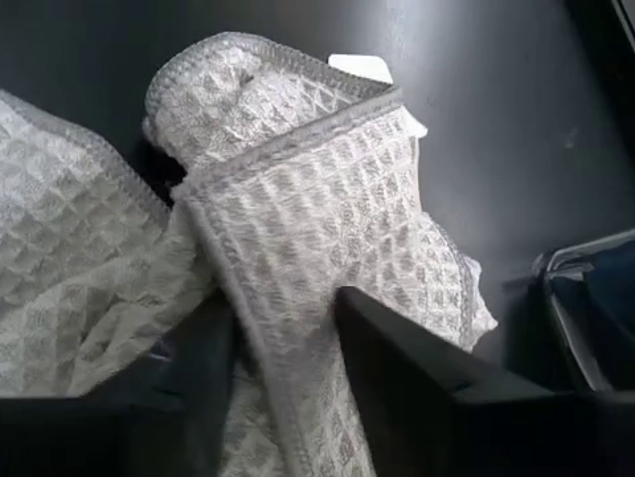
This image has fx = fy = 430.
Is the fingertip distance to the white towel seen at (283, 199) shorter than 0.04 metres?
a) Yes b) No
a
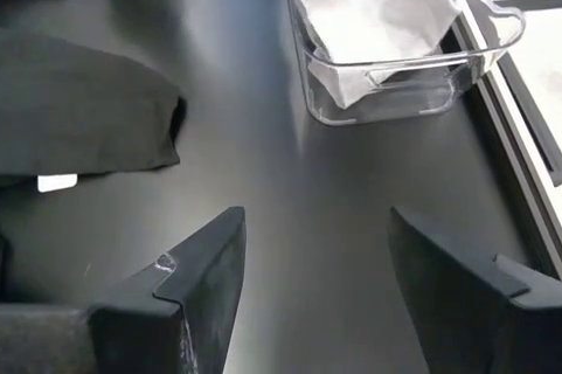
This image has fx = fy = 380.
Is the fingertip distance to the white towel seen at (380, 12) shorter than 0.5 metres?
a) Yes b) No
a
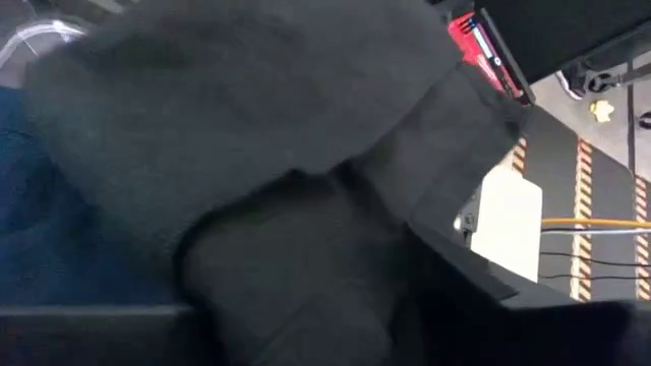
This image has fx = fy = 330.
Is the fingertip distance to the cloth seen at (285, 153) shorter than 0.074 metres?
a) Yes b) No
a
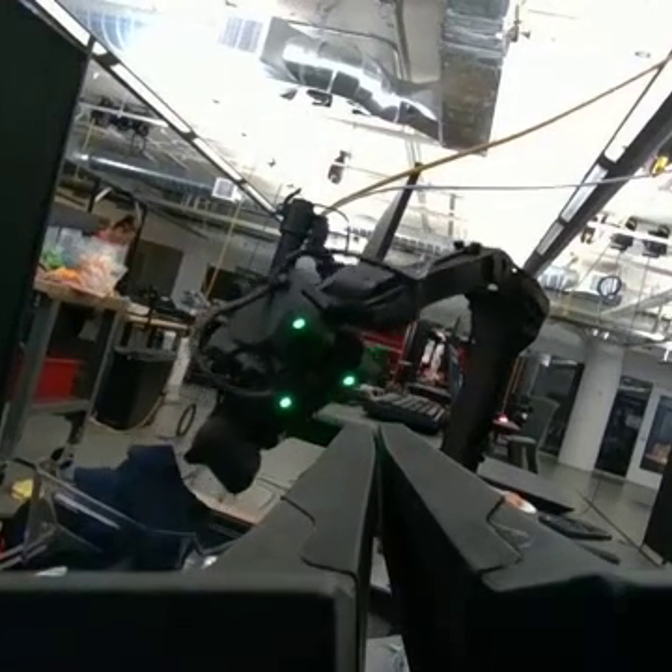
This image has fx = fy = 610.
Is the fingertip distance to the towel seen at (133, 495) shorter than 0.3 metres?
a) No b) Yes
a
